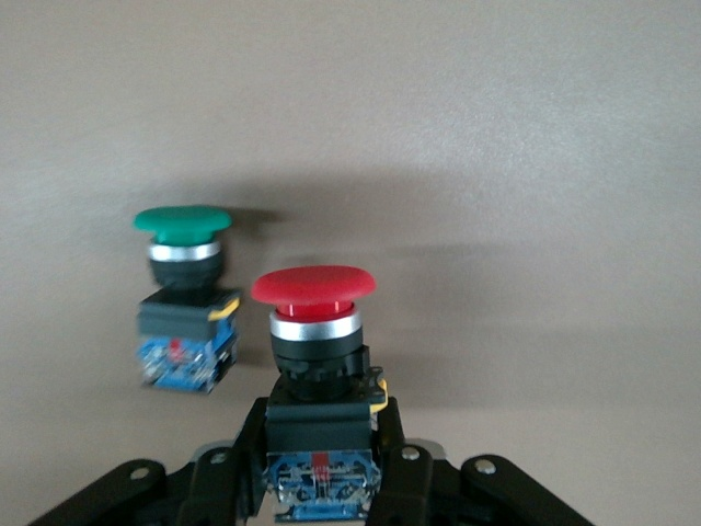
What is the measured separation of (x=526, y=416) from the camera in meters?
0.20

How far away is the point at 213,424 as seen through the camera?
227mm

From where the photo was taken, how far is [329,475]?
132mm

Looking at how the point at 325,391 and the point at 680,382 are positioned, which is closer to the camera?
the point at 325,391

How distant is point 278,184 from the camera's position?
0.640 ft

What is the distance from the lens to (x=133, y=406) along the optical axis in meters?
0.23

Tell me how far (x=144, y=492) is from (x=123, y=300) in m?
0.14

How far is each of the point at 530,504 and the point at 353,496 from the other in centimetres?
5.9

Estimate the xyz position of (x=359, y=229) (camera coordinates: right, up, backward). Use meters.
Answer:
(0.003, 0.016, -0.194)

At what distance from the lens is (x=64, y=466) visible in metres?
0.25

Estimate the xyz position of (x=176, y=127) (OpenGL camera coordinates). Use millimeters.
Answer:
(-82, 63, -195)

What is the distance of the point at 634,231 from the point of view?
18.0 centimetres

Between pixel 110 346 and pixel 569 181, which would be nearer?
pixel 569 181

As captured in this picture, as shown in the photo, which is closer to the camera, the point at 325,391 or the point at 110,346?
the point at 325,391

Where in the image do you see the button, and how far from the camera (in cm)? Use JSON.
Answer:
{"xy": [318, 362], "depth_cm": 13.4}

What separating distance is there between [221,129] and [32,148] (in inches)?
3.90

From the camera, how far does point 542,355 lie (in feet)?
0.64

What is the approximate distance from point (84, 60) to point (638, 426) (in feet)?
1.01
